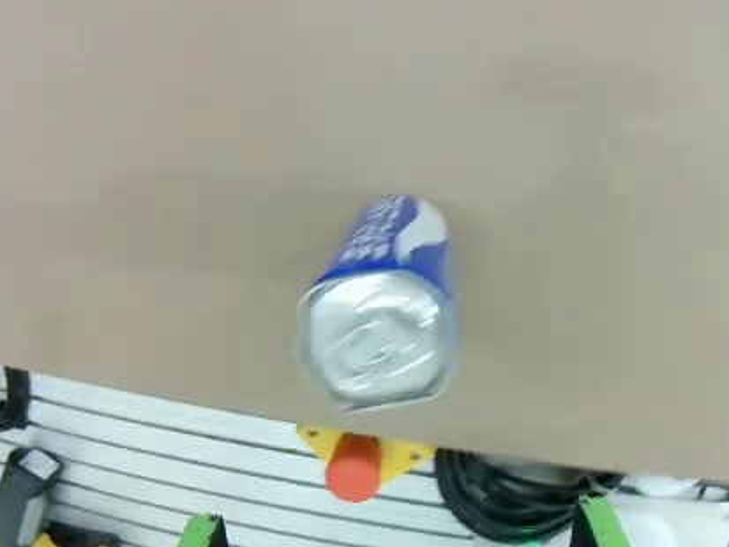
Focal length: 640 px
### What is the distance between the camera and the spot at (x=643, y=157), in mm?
approximately 298 mm

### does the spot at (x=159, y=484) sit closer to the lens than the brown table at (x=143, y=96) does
no

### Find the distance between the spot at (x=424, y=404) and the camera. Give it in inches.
approximately 13.8 in

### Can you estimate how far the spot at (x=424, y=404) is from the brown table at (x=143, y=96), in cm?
approximately 22.8 cm

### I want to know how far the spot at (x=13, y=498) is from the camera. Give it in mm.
approximately 516 mm

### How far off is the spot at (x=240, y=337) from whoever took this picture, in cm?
approximately 35.0 cm

